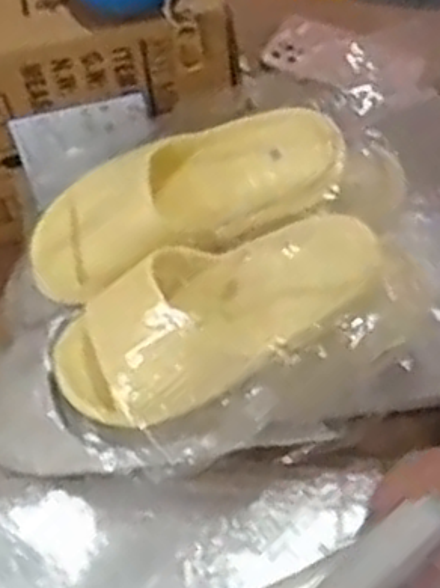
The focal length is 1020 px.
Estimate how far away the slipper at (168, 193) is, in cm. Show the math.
Edge pixels: (28, 257), (342, 135)
Physical size across the line of sight ≈ 24.8 cm
Size in pixels = √((342 - 28)² + (257 - 135)²) = 337 px
Depth = focal length × physical size / size in pixels = 1020 × 24.8 / 337 = 75.1 cm
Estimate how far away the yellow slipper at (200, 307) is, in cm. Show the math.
Edge pixels: (64, 398), (359, 220)
Physical size across the line of sight ≈ 23.9 cm
Size in pixels = √((359 - 64)² + (398 - 220)²) = 345 px
Depth = focal length × physical size / size in pixels = 1020 × 23.9 / 345 = 70.7 cm
